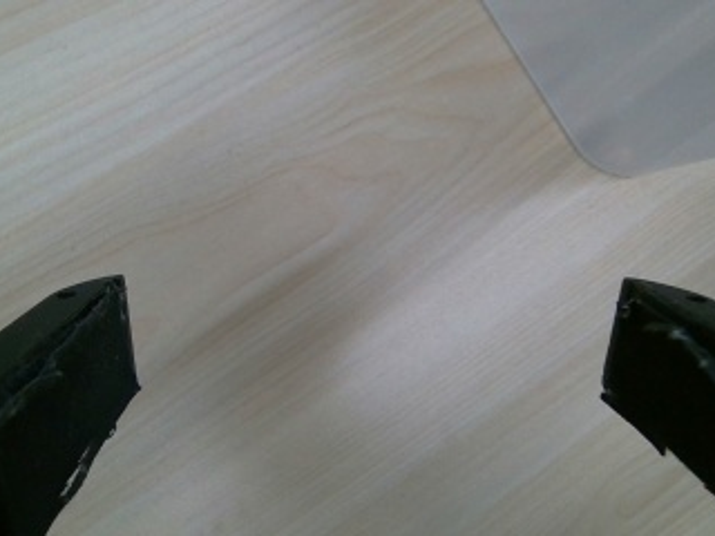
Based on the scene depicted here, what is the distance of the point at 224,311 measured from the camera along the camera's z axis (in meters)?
0.17

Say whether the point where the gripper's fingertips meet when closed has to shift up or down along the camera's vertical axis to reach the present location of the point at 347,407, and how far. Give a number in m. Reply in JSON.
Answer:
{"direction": "down", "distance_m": 0.045}

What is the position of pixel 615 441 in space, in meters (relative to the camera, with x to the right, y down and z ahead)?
(0.104, 0.070, 0.202)

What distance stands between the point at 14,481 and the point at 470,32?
0.20m

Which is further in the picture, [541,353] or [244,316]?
[541,353]

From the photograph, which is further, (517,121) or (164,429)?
(517,121)

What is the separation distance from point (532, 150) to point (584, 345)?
3.17 inches

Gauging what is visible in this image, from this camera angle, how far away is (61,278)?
0.16m

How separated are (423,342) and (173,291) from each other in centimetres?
9.5

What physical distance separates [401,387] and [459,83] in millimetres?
120

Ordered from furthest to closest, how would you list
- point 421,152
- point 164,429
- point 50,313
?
1. point 421,152
2. point 164,429
3. point 50,313

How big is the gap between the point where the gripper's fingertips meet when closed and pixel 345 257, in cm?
7.0

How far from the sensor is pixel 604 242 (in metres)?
0.20

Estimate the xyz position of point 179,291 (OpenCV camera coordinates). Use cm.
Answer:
(-6.4, 0.8, 17.0)

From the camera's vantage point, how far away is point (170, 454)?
0.17m

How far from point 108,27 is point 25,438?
0.523ft

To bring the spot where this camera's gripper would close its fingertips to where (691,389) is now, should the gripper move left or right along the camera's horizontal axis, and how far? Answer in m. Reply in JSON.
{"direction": "right", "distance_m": 0.047}

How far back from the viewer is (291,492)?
17.6cm

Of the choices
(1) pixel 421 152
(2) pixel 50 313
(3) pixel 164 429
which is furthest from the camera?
(1) pixel 421 152

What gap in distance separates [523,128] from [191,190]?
132mm

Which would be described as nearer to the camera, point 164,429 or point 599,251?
point 164,429

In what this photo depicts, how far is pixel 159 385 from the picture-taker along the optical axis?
168mm

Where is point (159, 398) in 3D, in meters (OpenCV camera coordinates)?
(-0.071, 0.047, 0.168)

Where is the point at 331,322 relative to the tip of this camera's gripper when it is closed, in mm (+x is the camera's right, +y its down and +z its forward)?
(-12, 13, 67)

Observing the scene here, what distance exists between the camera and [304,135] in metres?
0.18

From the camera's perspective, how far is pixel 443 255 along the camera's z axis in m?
0.19

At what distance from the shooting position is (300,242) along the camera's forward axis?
17.9cm
